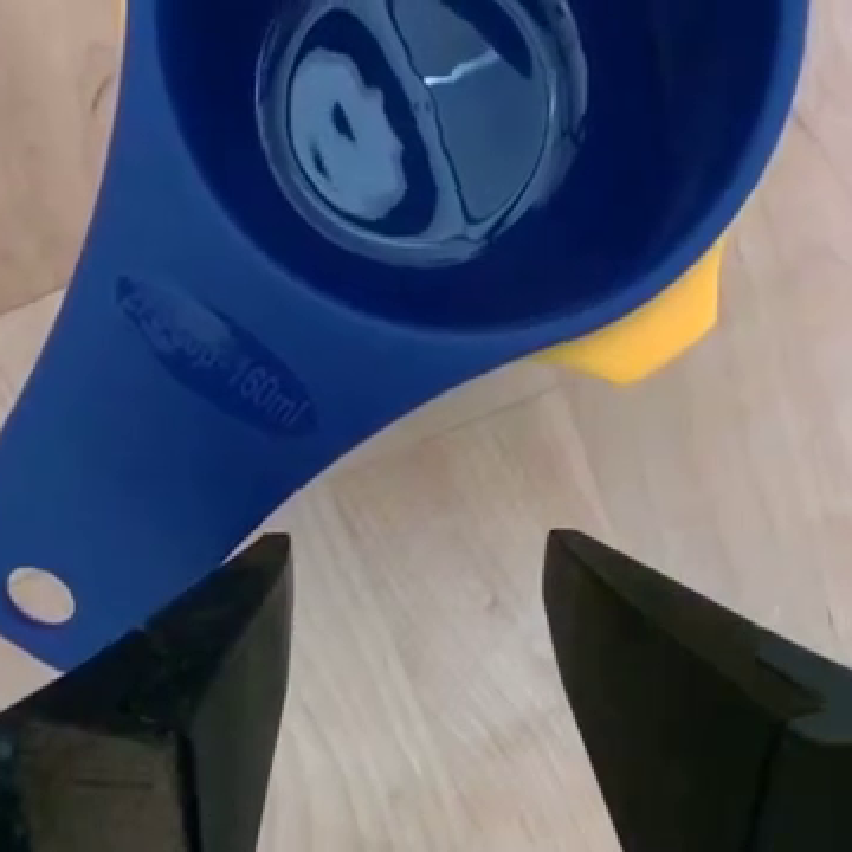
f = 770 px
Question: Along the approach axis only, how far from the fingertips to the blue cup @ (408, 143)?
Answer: 2.1 centimetres

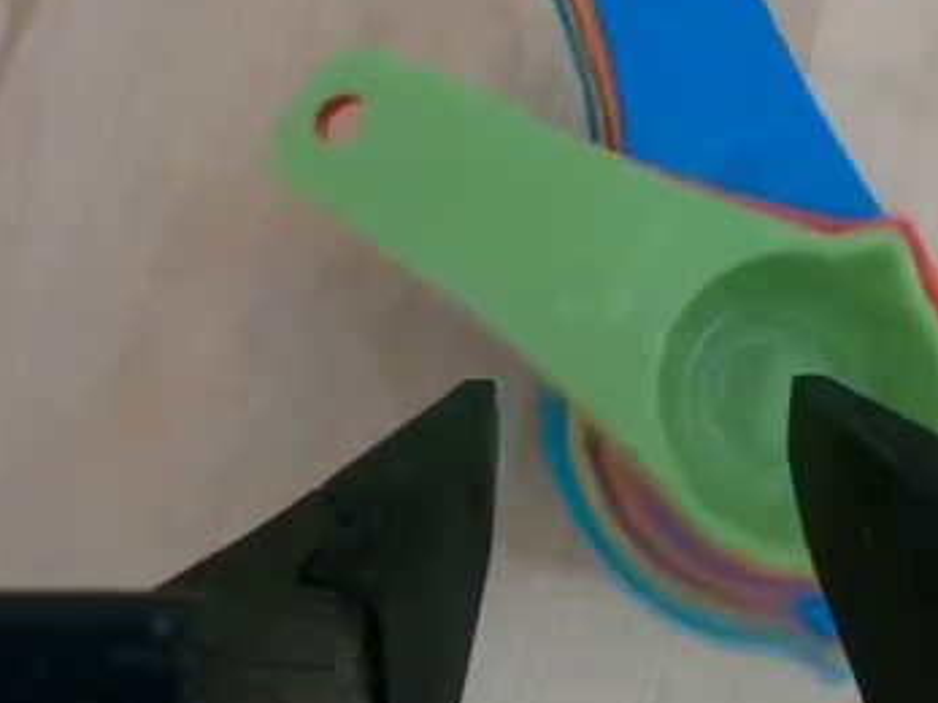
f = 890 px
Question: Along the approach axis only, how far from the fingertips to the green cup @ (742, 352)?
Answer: 3.2 centimetres

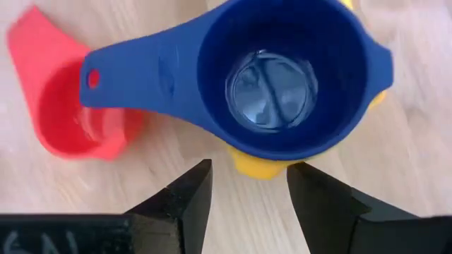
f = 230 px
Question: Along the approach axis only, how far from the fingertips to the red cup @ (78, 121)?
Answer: 3.7 centimetres

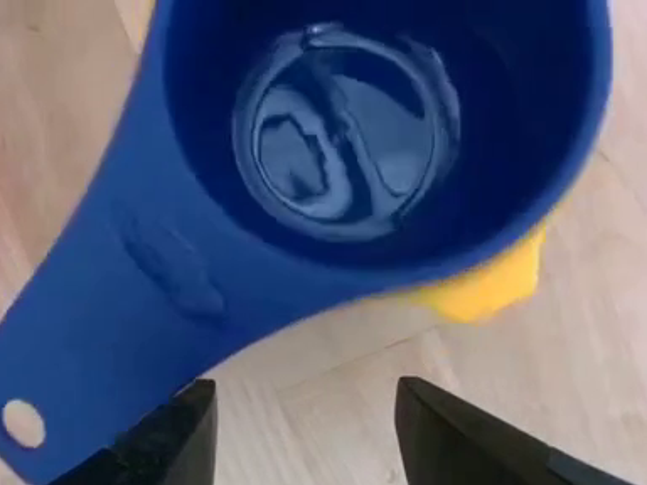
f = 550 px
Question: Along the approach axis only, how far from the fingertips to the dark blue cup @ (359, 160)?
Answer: 2.3 centimetres

